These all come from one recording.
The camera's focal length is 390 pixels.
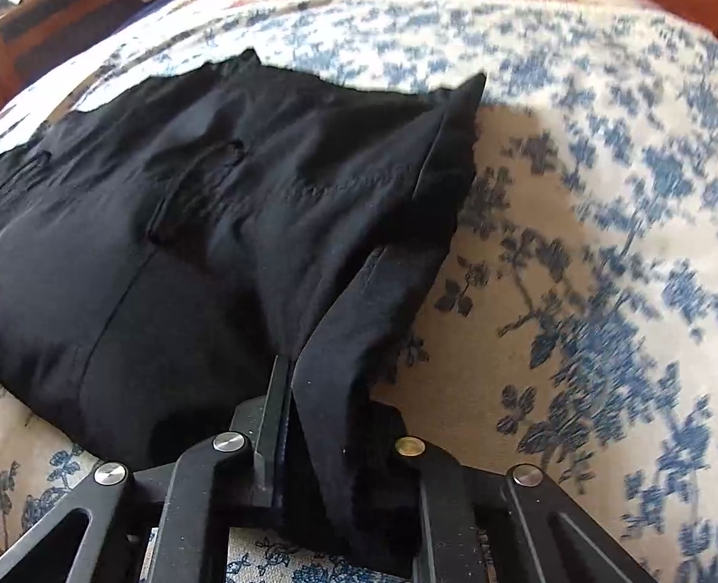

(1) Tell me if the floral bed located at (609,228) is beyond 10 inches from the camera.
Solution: No.
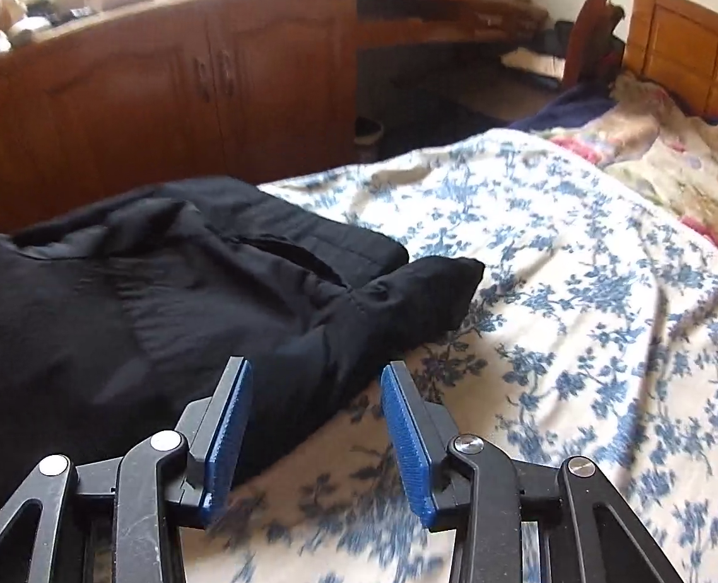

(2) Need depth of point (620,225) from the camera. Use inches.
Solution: Around 16.6 inches.
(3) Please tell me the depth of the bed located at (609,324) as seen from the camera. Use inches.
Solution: Around 12.3 inches.
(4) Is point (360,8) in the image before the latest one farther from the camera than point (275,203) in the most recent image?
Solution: Yes.
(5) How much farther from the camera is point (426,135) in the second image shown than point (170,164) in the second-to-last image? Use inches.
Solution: 36.9 inches.
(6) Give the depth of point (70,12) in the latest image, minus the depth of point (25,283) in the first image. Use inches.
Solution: 14.3 inches.
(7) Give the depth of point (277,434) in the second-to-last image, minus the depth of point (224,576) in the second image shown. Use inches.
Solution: -3.0 inches.
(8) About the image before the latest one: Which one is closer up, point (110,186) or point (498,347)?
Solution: Point (498,347).
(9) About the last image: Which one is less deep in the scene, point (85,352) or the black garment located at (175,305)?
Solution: Point (85,352).
